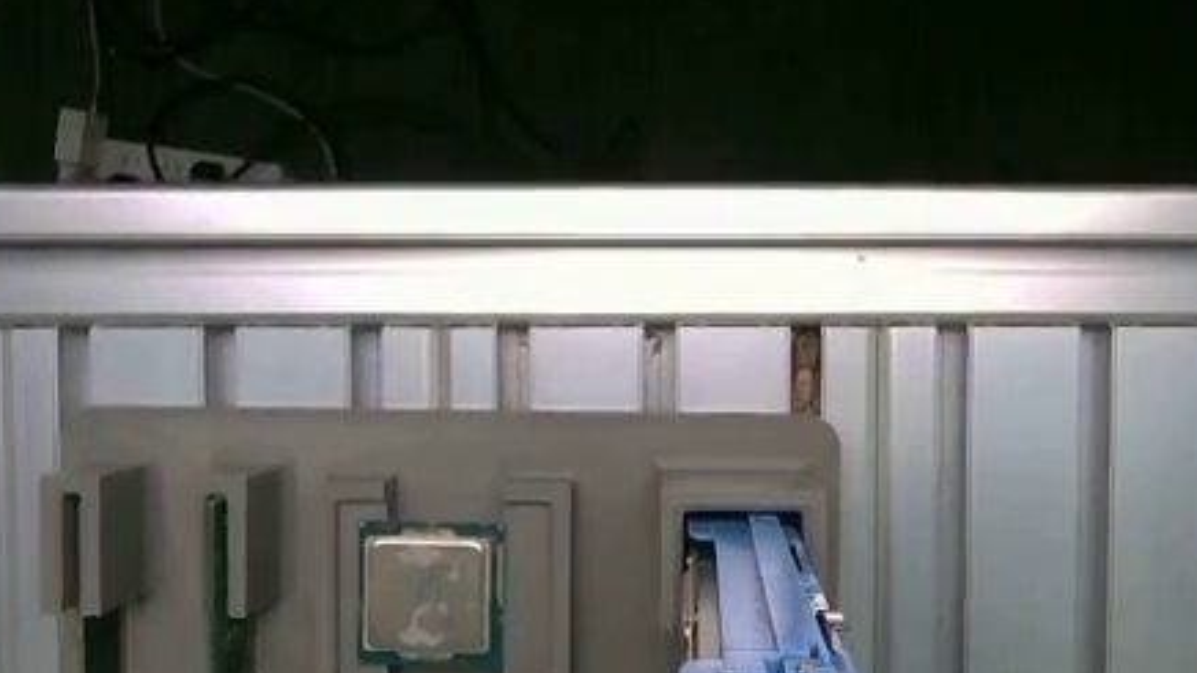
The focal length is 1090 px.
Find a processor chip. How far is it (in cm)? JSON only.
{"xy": [426, 575], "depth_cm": 27.5}
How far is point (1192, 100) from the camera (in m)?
1.134
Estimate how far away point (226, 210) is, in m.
0.293
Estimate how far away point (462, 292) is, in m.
0.295
